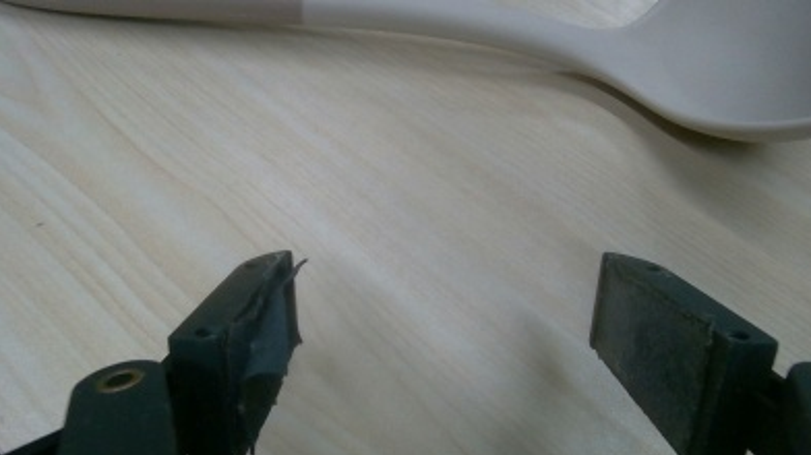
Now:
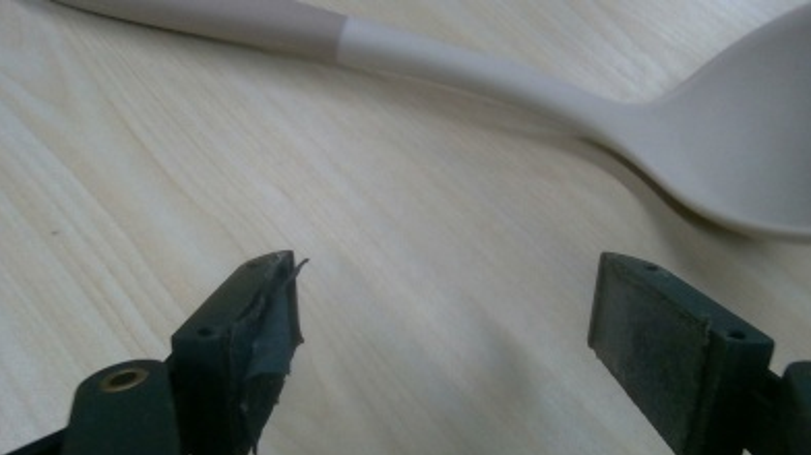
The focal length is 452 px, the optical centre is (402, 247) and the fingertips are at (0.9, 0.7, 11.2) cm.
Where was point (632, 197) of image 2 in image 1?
[619, 122]
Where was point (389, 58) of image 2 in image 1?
[355, 15]
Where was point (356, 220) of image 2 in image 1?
[342, 177]
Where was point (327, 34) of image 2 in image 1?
out of view
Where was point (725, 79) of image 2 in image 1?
out of view
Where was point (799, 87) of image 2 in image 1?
out of view
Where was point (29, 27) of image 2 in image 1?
out of view
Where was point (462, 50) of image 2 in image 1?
out of view
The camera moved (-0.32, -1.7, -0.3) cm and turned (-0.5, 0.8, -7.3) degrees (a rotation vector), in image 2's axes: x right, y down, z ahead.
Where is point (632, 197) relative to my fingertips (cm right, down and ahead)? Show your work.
In image 1: (619, 122)
Lens distortion: small
Corrected for the turn = (619, 122) rotated by (0.5, -0.8, 7.3) degrees = (626, 147)
Parallax in y = 147 - 197 = -50 px
Pixels from centre = 147 - 247 = -100 px
Depth = (focal length · move down - pixels from centre · move ahead) / parallax = (452 · (-1.7) - (-100) · (-0.3)) / (-50) = (-768.4 - 30) / (-50) = -798.4 / (-50) = 16.0 cm
Right of the camera = (x - centre x) · depth / focal length = (632 - 402) · 16.0 / 452 = 8.1 cm
Down from the camera = (y - centre y) · depth / focal length = (197 - 247) · 16.0 / 452 = -1.8 cm
Offset = (right, down, depth) - fingertips = (8.1, -1.8, 16.0) - (0.9, 0.7, 11.2) = (7.2, -2.5, 4.8) cm
Between the fingers? no
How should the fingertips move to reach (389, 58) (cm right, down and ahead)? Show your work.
In image 1: (355, 15)
Lens distortion: small
Corrected for the turn = (355, 15) rotated by (0.5, -0.8, 7.3) degrees = (379, 5)
Parallax in y = 5 - 58 = -53 px
Pixels from centre = 5 - 247 = -242 px
Depth = (focal length · move down - pixels from centre · move ahead) / parallax = (452 · (-1.7) - (-242) · (-0.3)) / (-53) = (-768.4 - 72.6) / (-53) = -841 / (-53) = 15.9 cm
Right of the camera = (x - centre x) · depth / focal length = (389 - 402) · 15.9 / 452 = -0.5 cm
Down from the camera = (y - centre y) · depth / focal length = (58 - 247) · 15.9 / 452 = -6.6 cm
Offset = (right, down, depth) - fingertips = (-0.5, -6.6, 15.9) - (0.9, 0.7, 11.2) = (-1.4, -7.3, 4.7) cm
Between the fingers? no
